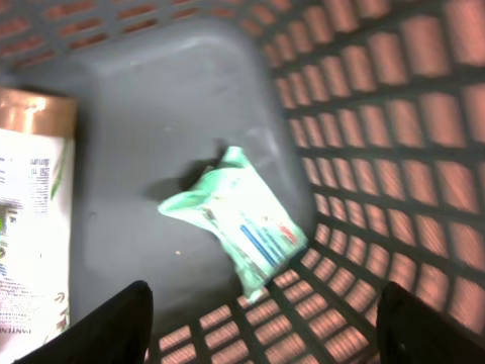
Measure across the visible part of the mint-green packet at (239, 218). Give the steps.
Physical span ~ 10.1 cm
Edges: (200, 179), (285, 264)
Apparent span = sqrt((285 - 200)**2 + (264 - 179)**2) = 120 px
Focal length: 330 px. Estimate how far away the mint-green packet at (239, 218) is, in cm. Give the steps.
Distance from the camera = focal length * physical span / apparent span = 330 * 10.1 / 120 = 27.8 cm
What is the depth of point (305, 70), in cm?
22.8
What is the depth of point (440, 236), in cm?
18.2
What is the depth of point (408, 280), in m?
0.21
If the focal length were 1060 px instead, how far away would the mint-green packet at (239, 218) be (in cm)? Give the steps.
Distance from the camera = focal length * physical span / apparent span = 1060 * 10.1 / 120 = 89.2 cm
